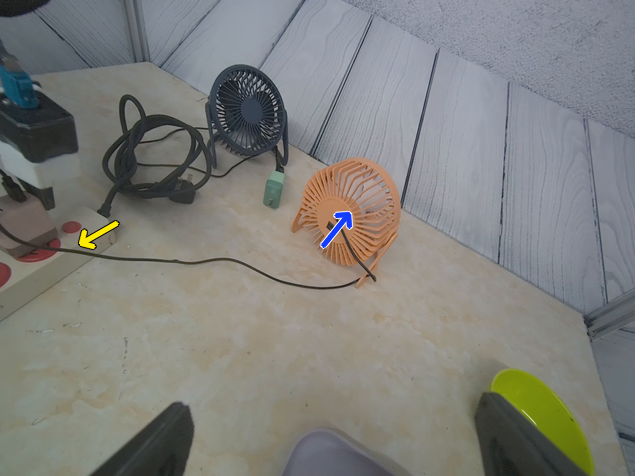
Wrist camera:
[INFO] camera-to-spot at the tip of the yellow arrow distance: 285 mm.
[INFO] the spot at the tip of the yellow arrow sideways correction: Left: 260 mm.
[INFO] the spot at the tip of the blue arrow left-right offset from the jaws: Right: 32 mm.
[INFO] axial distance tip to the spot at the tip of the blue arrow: 264 mm.
